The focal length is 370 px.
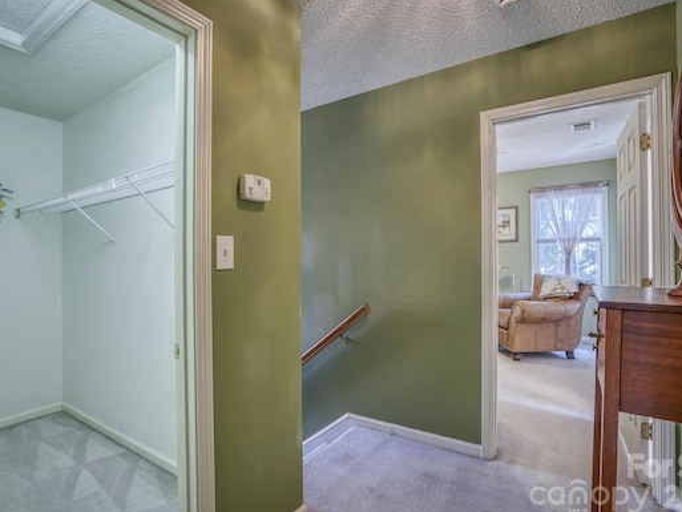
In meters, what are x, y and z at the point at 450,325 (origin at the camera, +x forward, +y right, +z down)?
(2.38, 0.70, 0.44)

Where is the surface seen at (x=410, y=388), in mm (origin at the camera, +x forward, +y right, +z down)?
(2544, 474, 909)

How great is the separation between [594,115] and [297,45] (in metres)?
3.11

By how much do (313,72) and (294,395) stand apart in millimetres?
2001

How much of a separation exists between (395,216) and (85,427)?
9.11 feet

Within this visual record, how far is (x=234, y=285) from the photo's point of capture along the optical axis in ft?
4.66

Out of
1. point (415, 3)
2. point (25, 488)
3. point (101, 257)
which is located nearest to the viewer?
point (415, 3)

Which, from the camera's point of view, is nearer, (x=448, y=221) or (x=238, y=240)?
(x=238, y=240)

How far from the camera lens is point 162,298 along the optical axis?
2168 millimetres

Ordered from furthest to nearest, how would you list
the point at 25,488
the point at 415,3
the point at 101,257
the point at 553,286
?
the point at 553,286 > the point at 101,257 > the point at 25,488 > the point at 415,3

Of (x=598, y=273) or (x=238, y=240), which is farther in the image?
(x=598, y=273)

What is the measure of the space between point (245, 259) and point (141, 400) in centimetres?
152

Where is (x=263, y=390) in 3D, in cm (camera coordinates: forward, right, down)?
(155, -32, 56)

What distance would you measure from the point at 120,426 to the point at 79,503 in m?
0.63

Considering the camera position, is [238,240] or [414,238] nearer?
[238,240]

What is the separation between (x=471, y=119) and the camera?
7.51ft

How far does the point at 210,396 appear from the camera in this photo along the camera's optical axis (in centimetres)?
132

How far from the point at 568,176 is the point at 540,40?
429 cm

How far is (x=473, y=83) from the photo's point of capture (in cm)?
228

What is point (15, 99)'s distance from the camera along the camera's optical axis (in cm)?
258

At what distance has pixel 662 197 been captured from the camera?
1.79 meters

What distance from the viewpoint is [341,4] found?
1.74 meters

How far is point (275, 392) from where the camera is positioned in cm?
161
